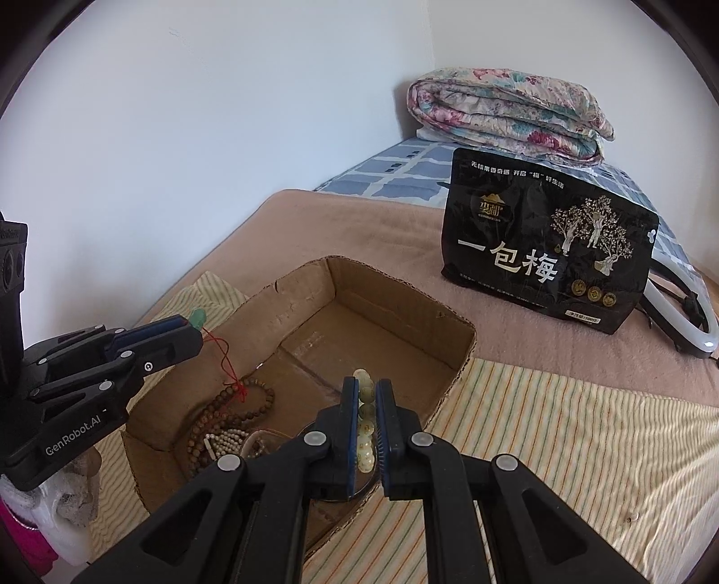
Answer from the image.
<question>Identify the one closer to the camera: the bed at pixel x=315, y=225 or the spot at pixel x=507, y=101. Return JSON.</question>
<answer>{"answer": "bed at pixel x=315, y=225"}</answer>
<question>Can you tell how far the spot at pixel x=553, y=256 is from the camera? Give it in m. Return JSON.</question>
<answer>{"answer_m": 0.224}</answer>
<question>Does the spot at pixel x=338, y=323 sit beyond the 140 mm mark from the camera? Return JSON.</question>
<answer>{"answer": true}</answer>
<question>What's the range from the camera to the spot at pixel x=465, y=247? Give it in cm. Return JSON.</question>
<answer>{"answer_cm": 26.9}</answer>
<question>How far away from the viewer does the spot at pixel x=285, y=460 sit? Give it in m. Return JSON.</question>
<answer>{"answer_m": 0.063}</answer>
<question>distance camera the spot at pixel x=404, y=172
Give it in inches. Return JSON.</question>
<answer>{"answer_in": 24.7}</answer>
